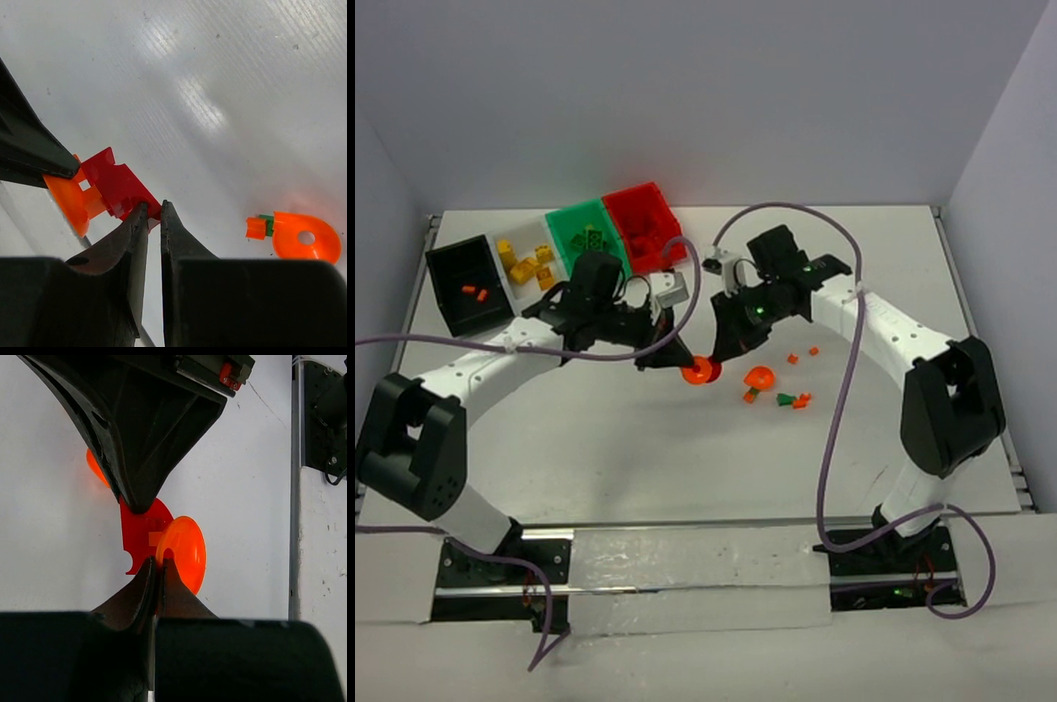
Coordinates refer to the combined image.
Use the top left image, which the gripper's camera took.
1. Which one's further back, the surface at (216, 182) or the orange disc lego seen at (304, 238)?
Looking at the surface at (216, 182) and the orange disc lego seen at (304, 238), the one further back is the surface at (216, 182).
2. Which one's further back, the surface at (218, 170) or the surface at (341, 191)?
Looking at the surface at (218, 170) and the surface at (341, 191), the one further back is the surface at (218, 170).
3. Which one's further back, the surface at (133, 286) or the surface at (301, 70)?
Looking at the surface at (133, 286) and the surface at (301, 70), the one further back is the surface at (301, 70).
4. Which one's further back, the surface at (57, 213) or the surface at (218, 17)?
Looking at the surface at (57, 213) and the surface at (218, 17), the one further back is the surface at (57, 213).
